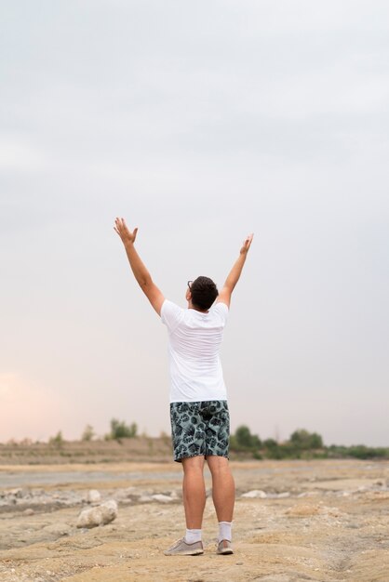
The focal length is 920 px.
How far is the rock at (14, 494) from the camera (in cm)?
1974.2
